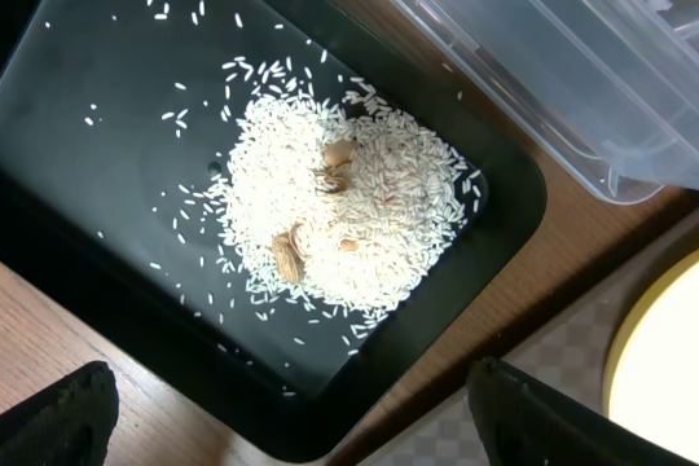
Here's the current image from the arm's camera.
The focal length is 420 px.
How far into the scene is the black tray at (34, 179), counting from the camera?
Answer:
0.239 metres
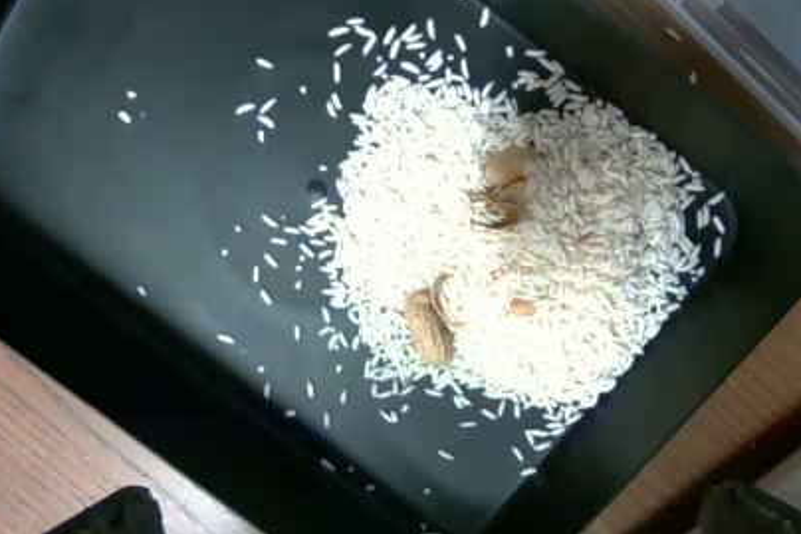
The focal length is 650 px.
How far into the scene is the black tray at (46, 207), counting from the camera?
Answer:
0.239 metres
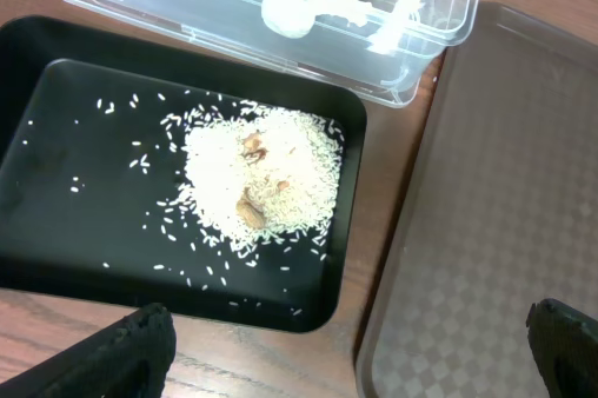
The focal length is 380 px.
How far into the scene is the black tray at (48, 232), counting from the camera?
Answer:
0.276 metres
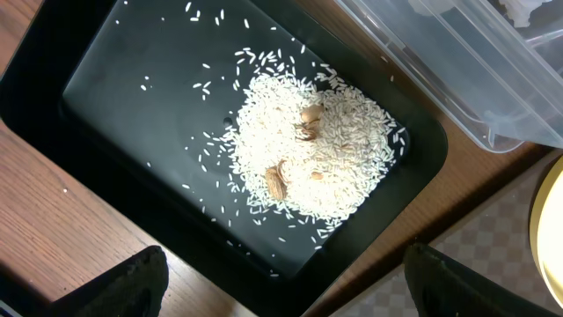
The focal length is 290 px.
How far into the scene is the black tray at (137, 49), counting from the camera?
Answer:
0.225 metres
